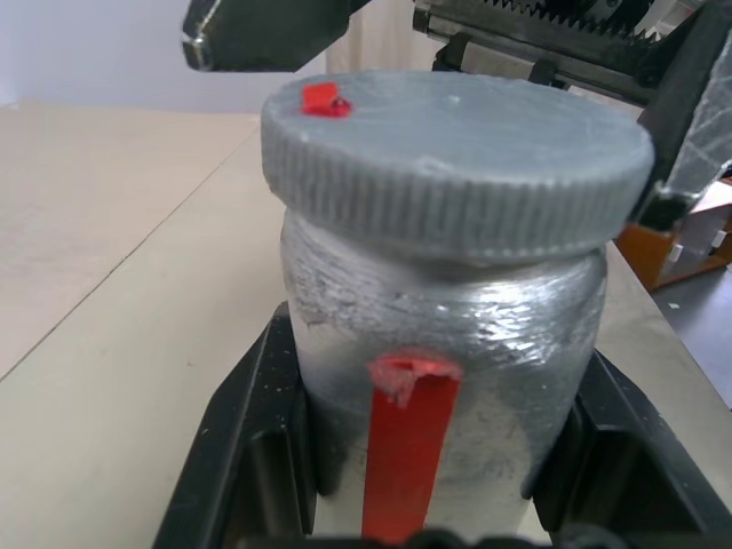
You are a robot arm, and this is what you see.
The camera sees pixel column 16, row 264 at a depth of 0.299 metres.
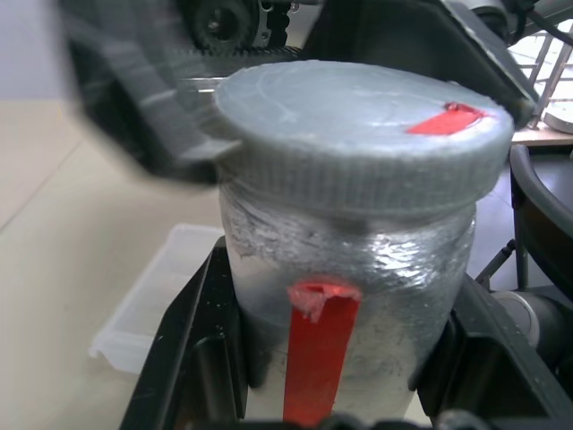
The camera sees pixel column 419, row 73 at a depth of 0.066 metres.
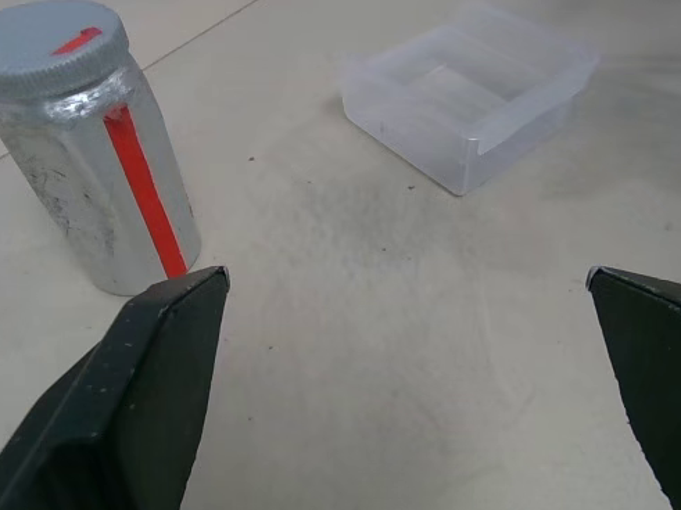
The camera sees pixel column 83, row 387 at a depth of 0.064 metres.
